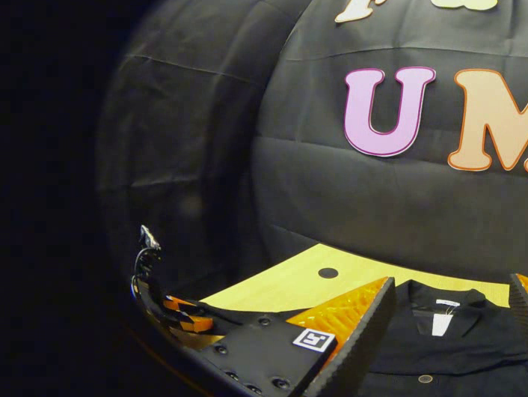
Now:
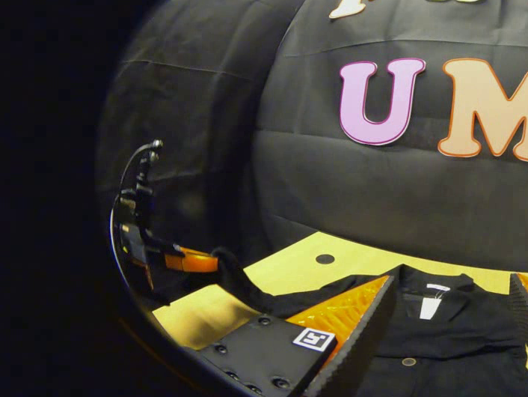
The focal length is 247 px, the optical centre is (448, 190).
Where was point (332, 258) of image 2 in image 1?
[335, 272]
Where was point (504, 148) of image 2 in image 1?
[515, 162]
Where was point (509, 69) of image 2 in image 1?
[521, 81]
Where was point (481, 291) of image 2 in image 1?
[492, 306]
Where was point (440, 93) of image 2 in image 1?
[451, 104]
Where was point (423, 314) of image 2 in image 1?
[435, 330]
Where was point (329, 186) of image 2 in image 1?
[332, 197]
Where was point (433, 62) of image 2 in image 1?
[443, 72]
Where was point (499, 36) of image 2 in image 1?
[511, 46]
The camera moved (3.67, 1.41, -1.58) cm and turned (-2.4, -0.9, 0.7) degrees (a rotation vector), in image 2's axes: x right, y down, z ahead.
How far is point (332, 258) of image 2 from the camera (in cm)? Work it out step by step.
Match in image 1: (335, 272)
Lens distortion: too large to triangulate
Depth by eye ≈ 61.5 cm
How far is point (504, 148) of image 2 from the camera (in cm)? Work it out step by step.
Match in image 1: (515, 162)
Lens distortion: too large to triangulate
Depth by eye ≈ 66.1 cm
